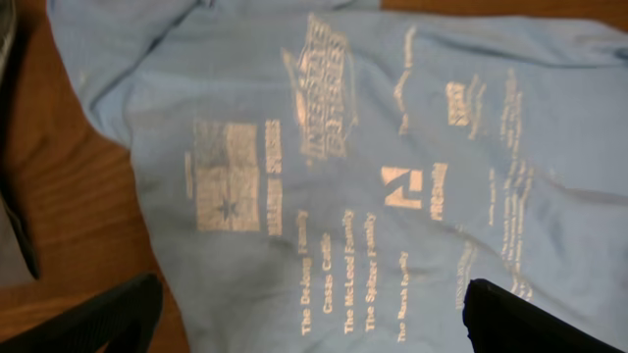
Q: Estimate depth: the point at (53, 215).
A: 0.237 m
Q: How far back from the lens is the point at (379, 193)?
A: 0.289 m
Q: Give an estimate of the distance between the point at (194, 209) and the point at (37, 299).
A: 0.130 m
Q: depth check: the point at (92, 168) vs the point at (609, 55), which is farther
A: the point at (609, 55)
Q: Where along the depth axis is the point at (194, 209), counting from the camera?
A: 0.258 m
